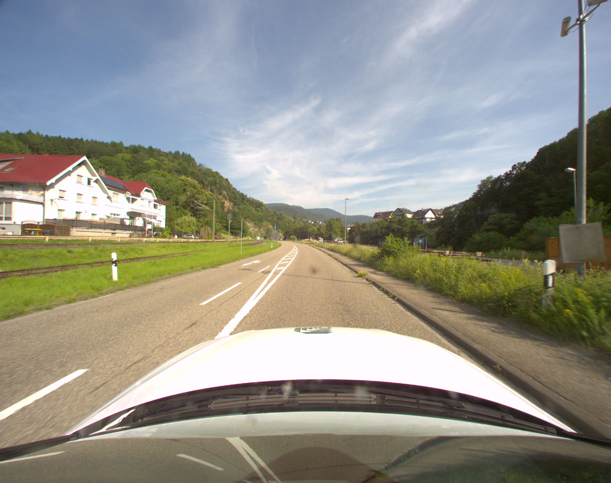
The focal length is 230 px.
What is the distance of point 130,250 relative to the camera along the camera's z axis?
19683 millimetres

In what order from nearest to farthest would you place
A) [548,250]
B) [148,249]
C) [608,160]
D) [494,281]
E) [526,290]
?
[526,290] < [494,281] < [548,250] < [148,249] < [608,160]

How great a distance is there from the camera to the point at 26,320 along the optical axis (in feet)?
15.4

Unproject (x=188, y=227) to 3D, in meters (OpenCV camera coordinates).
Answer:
(-42.01, -4.27, 79.47)

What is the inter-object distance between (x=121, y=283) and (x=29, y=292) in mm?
2046

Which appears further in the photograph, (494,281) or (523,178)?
(523,178)

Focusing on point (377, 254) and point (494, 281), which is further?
point (377, 254)

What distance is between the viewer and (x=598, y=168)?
63696mm

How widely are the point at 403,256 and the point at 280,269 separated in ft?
20.9

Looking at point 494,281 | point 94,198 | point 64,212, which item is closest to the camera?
point 494,281

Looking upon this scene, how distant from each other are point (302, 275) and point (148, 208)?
50367 mm

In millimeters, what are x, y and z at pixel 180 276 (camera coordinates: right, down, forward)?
(-5836, 1642, 10351)

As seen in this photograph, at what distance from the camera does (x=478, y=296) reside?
501 centimetres

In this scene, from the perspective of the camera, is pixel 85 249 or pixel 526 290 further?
pixel 85 249

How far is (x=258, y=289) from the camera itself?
7.29 metres

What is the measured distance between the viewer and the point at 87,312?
524 centimetres

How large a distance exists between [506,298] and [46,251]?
70.5 ft

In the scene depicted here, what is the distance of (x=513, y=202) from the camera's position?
258 feet

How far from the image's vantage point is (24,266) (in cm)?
1107

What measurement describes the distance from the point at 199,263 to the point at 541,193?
91281 mm

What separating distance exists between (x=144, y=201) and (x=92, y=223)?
50.4 ft

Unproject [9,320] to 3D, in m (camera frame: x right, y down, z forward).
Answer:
(-6.17, 1.62, 4.70)

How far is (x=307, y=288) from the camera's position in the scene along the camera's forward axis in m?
7.47
